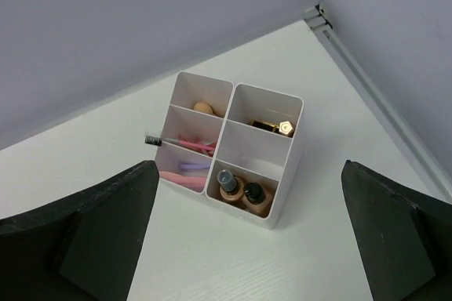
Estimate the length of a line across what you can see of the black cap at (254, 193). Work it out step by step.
Actual size ≈ 2.9 cm
Endpoints: (249, 182), (259, 202)
Apparent size = sqrt((259 - 249)^2 + (202 - 182)^2) = 22 px
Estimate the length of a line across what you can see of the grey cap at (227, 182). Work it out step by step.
Actual size ≈ 3.1 cm
Endpoints: (221, 170), (232, 191)
Apparent size = sqrt((232 - 221)^2 + (191 - 170)^2) = 24 px
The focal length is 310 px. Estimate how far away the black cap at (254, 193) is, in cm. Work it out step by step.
Depth = focal length * actual size / apparent size = 310 * 2.9 / 22 = 40.9 cm
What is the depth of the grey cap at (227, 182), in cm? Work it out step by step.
Depth = focal length * actual size / apparent size = 310 * 3.1 / 24 = 40.0 cm
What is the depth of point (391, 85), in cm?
52.1
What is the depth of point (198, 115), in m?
0.437
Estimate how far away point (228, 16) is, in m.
0.617
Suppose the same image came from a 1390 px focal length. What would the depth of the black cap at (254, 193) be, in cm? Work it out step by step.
Depth = focal length * actual size / apparent size = 1390 * 2.9 / 22 = 183.2 cm
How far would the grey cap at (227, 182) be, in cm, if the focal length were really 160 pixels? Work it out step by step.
Depth = focal length * actual size / apparent size = 160 * 3.1 / 24 = 20.7 cm
